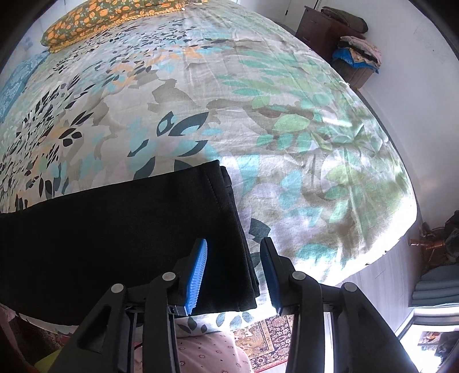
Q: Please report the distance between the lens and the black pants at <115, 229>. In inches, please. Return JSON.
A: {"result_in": 5.8}
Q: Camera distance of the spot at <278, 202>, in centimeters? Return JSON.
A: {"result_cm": 18.4}
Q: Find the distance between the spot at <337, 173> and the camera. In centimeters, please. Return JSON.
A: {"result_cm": 20.5}
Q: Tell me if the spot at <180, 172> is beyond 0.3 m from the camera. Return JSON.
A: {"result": false}
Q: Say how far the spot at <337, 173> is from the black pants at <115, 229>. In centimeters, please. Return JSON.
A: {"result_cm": 27.3}
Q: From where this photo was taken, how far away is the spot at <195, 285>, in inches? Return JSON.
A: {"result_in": 3.2}
